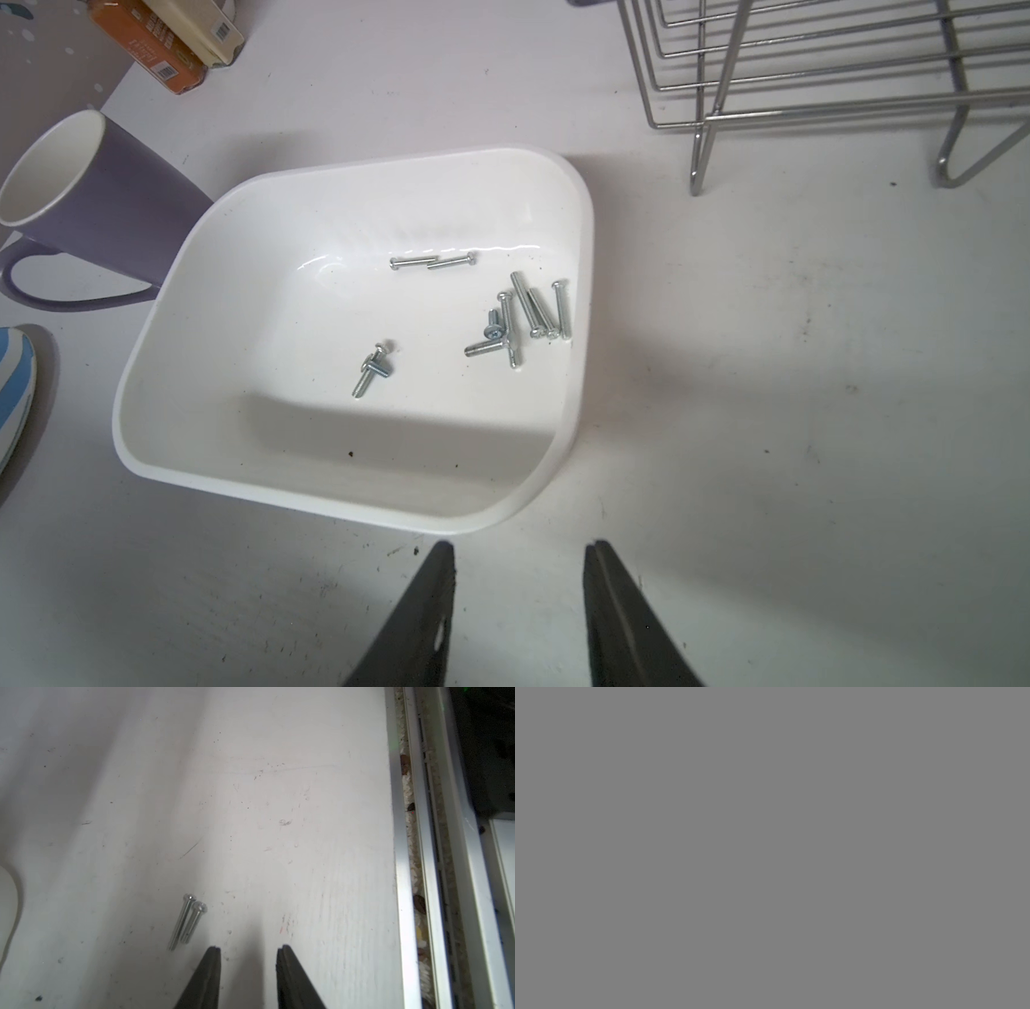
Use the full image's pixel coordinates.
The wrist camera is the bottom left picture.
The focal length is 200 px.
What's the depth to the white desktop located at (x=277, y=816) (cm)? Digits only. 15.1
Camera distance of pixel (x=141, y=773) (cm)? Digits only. 16.7
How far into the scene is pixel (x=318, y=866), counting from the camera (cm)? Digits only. 14.1
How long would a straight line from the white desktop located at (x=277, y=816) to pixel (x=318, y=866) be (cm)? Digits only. 4.4
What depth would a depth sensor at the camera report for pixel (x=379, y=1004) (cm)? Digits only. 11.9
